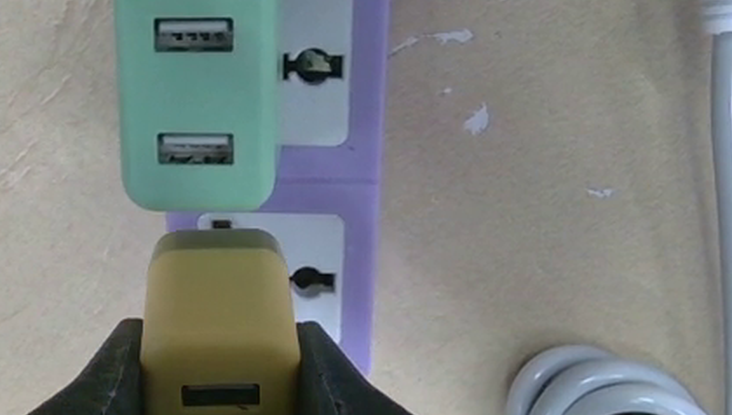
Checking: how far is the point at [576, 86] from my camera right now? 20.0 centimeters.
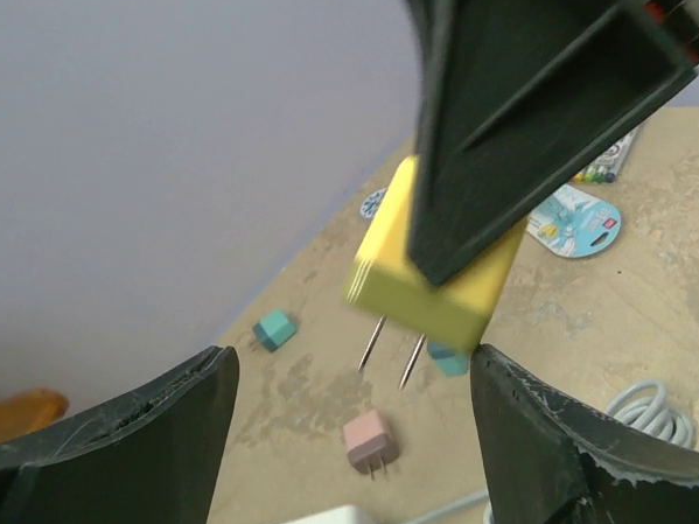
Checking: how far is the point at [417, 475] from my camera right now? 43.4 centimeters.
